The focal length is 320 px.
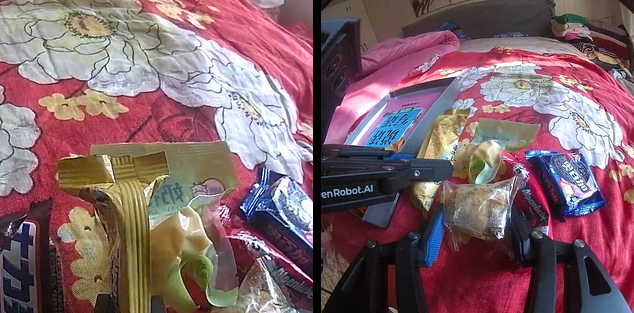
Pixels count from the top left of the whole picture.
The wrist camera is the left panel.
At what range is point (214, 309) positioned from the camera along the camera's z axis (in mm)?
132

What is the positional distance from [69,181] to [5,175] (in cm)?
5.5

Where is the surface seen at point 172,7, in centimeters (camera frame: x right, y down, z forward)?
(2.0, -16.6, 33.5)

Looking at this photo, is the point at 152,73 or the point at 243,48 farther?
the point at 243,48

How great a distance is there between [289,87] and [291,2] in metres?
1.505

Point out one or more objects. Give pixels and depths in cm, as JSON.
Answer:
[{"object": "gold snack pack", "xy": [127, 240], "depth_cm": 10.2}, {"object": "brown choc bar", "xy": [24, 281], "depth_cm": 10.9}]

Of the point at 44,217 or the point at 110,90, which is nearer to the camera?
the point at 44,217

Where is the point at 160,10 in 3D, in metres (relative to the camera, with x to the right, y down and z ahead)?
(0.006, -0.148, 0.304)

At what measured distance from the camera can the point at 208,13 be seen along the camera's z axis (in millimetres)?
367

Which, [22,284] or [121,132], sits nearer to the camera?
[22,284]

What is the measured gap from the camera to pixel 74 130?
0.176 m

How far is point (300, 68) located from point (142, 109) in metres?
0.232

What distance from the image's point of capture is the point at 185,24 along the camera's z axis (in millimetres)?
299

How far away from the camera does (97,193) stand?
108mm

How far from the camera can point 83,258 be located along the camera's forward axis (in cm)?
13.6

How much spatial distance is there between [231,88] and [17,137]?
16.4 cm

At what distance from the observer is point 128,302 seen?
9.6 cm

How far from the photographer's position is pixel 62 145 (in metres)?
0.167
